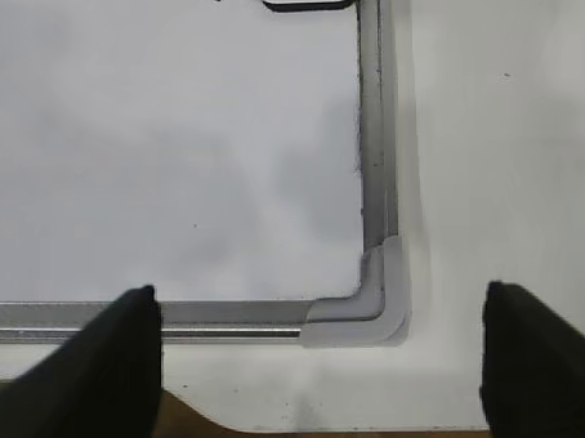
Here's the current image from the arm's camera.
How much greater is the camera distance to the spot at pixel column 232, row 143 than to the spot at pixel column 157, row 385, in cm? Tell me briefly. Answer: Approximately 20.2 cm.
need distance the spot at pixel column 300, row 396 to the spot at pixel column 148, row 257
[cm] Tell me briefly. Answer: Roughly 9.7 cm.
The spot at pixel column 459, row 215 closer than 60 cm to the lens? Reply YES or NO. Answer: YES
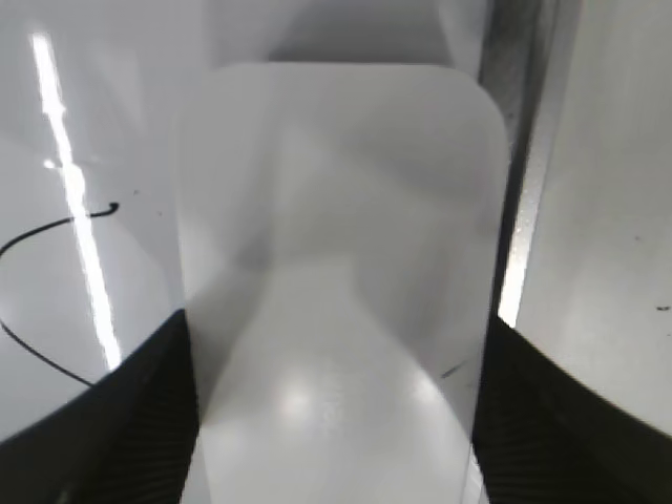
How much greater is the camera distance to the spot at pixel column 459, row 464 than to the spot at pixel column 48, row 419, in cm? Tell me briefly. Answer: Approximately 4.0 cm.
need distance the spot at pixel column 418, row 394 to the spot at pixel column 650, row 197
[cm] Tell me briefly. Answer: Roughly 7.9 cm.
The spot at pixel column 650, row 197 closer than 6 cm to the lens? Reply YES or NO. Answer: NO
